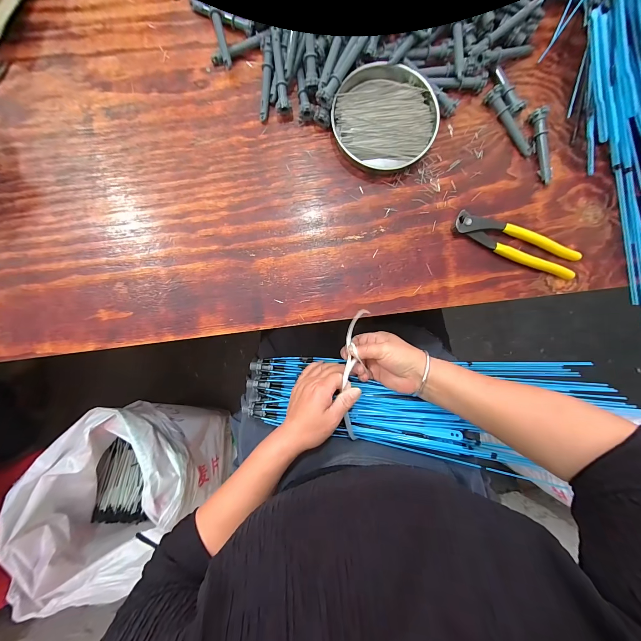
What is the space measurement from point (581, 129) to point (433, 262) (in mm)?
267

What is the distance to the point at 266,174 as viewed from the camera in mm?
361

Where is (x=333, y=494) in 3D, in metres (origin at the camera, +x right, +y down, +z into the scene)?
(0.011, 0.154, 0.243)

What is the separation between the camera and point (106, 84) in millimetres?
361

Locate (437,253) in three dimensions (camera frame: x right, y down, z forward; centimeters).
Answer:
(15.4, -8.8, 36.3)

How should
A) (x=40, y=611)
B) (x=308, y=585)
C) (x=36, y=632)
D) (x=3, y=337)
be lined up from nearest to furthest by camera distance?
(x=308, y=585) < (x=3, y=337) < (x=40, y=611) < (x=36, y=632)

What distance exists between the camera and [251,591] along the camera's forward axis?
0.612 ft

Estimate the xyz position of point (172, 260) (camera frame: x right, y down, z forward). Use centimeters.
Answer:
(-19.1, -7.8, 35.6)

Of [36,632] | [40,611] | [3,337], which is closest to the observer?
[3,337]

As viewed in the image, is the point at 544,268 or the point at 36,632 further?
the point at 36,632

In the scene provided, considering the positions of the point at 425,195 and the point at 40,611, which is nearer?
the point at 425,195

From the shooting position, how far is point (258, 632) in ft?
0.546

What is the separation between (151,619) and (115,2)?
68.9 centimetres

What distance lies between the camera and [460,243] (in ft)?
1.190

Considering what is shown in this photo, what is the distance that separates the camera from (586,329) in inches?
43.23

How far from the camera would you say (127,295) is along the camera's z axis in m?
0.347

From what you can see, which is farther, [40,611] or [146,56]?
[40,611]

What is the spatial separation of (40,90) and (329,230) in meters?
0.414

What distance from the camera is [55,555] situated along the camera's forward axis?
0.609 metres

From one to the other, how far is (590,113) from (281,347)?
1.787 ft

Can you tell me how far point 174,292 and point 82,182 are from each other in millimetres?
183

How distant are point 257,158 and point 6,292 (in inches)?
13.99

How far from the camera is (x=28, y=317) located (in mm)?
339
